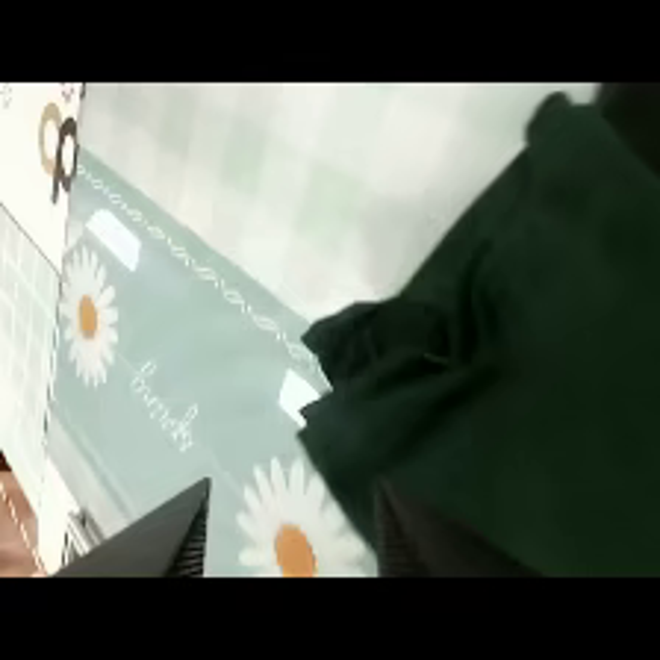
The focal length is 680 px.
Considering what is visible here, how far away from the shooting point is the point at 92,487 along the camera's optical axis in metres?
0.687

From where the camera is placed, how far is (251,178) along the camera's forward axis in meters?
0.403

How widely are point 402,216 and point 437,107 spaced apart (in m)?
0.049

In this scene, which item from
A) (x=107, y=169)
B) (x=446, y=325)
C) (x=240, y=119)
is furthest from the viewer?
(x=107, y=169)

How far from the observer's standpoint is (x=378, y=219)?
324mm

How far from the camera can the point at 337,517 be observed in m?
0.381

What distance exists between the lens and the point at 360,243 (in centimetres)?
33.6

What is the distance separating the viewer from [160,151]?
1.614 feet

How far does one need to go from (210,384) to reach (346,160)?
0.197 metres

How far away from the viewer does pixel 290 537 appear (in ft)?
1.380

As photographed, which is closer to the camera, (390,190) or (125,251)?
(390,190)

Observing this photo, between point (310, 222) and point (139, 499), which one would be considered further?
point (139, 499)

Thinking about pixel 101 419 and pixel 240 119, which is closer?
pixel 240 119

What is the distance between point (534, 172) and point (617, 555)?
14.7 cm

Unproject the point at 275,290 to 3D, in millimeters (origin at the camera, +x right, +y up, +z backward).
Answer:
(-7, 45, -398)

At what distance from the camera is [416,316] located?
303mm

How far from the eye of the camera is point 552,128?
0.250m

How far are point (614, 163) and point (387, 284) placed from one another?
0.116m

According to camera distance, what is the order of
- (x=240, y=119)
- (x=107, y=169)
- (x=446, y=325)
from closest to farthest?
(x=446, y=325), (x=240, y=119), (x=107, y=169)

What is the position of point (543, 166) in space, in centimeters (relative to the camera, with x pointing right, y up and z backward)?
(9.6, 7.5, -25.4)

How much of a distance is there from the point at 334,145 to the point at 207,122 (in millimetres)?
130

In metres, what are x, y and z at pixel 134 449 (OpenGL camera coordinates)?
(-0.134, -0.073, -0.594)

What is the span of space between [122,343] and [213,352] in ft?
0.495
